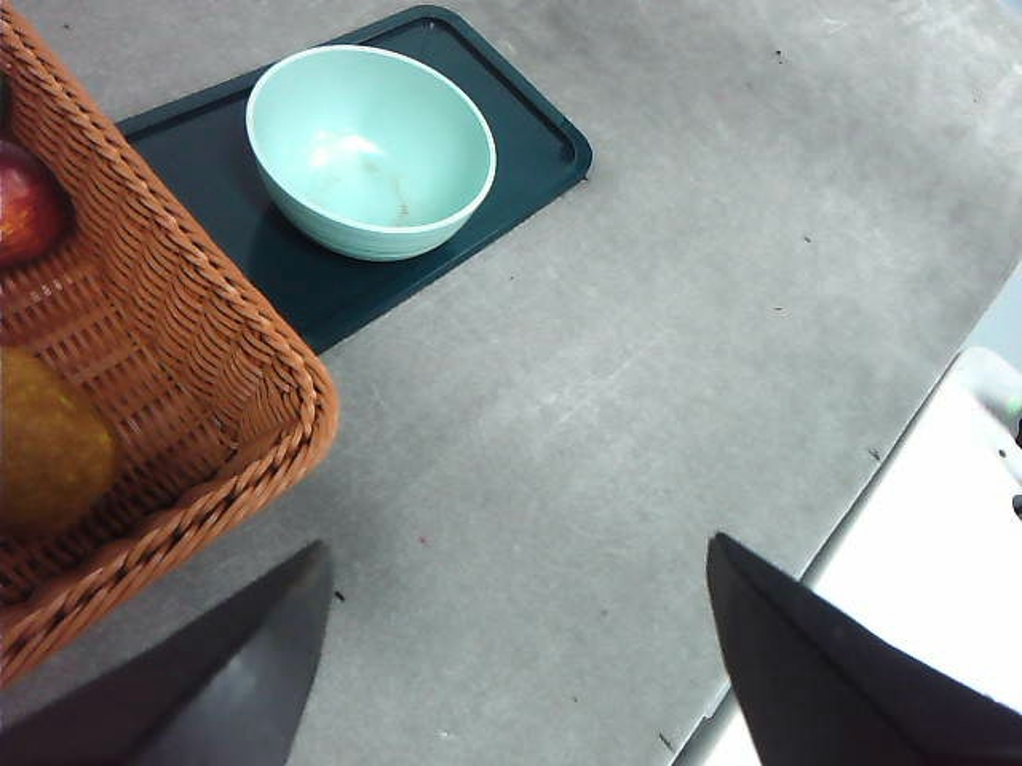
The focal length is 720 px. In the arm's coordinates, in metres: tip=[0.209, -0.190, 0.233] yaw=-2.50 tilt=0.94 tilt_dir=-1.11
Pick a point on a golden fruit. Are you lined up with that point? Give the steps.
Golden fruit: at (48, 455)
Spot straight below the gripper: (401, 723)
Offset right in the image ≈ -0.135 m
Offset up in the image ≈ 0.075 m
Image right, in the arm's axes = (cos(yaw), sin(yaw)) = (cos(-2.50), sin(-2.50)) = (-0.801, -0.598)
Image up, in the arm's axes = (-sin(yaw), cos(yaw)) = (0.598, -0.801)
Move = offset right · image right + offset up · image up = -0.135 · (-0.801, -0.598) + 0.075 · (0.598, -0.801) = (0.153, 0.021) m
Target = tip + move = (0.209, -0.190) + (0.153, 0.021) = (0.362, -0.169) m
Length of the move = √(0.153² + 0.021²) = 0.154 m
Lined up (within 0.02 m)? 0.154 ≥ 0.02, so no
